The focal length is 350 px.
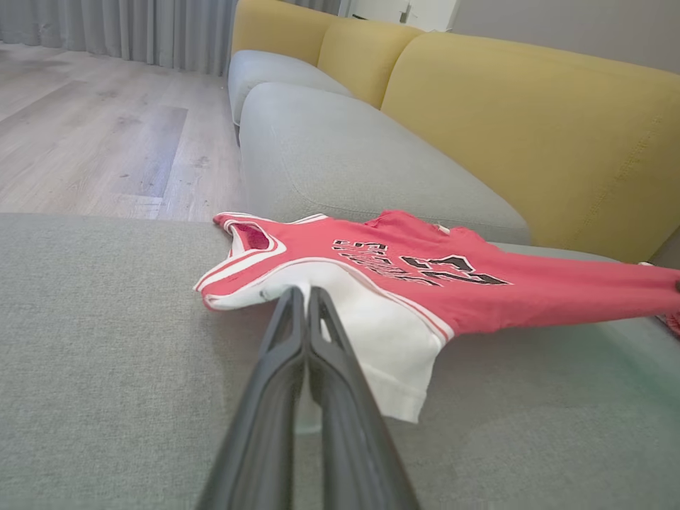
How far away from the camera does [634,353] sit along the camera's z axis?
37.2 centimetres

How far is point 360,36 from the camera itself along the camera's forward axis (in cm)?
187.5

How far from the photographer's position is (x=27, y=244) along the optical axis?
279 mm

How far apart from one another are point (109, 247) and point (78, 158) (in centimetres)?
122.3

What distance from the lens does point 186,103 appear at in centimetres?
212.4

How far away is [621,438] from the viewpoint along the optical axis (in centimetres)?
27.0

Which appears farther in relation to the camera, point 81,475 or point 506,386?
point 506,386

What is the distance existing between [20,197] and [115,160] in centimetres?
40.3

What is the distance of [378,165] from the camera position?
0.751 meters

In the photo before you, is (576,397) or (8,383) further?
(576,397)

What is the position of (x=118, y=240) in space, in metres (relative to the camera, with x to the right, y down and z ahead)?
(-0.215, -0.015, 0.315)

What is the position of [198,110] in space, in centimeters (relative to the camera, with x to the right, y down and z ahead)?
(-85.9, -87.9, 205.6)

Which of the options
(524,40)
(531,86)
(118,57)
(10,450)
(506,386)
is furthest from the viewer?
(118,57)

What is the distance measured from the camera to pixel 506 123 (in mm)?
948

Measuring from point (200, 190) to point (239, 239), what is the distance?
101.7 cm

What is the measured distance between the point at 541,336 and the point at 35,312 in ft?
1.410

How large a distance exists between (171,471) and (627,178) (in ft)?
2.879

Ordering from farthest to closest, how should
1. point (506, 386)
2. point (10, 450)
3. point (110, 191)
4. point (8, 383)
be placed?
1. point (110, 191)
2. point (506, 386)
3. point (8, 383)
4. point (10, 450)

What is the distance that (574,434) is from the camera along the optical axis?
259 mm

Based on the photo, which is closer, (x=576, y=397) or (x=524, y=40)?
(x=576, y=397)

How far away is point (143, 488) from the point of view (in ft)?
0.506

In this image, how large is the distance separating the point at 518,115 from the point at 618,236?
0.368 m

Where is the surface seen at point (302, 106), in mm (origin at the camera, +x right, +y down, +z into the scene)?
(-119, -461, 1088)
